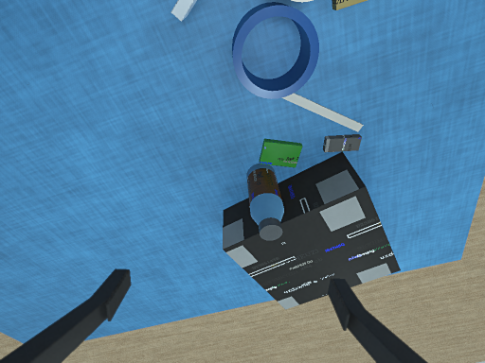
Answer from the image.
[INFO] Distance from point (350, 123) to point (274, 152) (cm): 11.9
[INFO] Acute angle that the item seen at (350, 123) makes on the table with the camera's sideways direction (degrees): 24
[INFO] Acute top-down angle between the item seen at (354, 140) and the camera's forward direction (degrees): 89
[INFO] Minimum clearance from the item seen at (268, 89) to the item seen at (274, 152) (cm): 7.8
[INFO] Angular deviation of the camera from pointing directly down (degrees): 37
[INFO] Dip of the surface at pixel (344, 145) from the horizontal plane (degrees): 0
